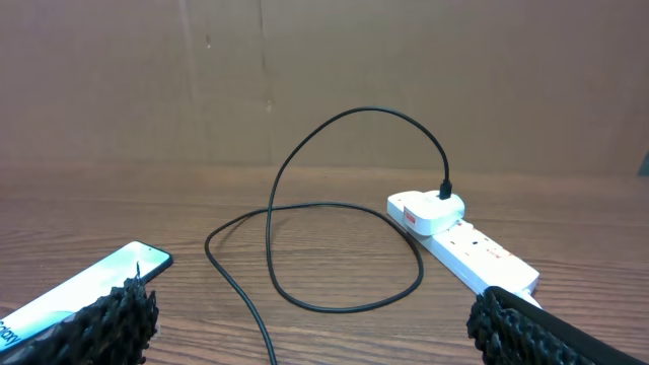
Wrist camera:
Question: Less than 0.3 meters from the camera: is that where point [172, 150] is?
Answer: No

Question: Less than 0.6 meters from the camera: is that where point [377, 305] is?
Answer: Yes

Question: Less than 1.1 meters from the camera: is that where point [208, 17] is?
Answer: Yes

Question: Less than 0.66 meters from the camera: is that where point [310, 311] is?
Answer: Yes

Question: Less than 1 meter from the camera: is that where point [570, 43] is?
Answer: Yes

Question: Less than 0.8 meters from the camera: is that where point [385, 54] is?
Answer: Yes

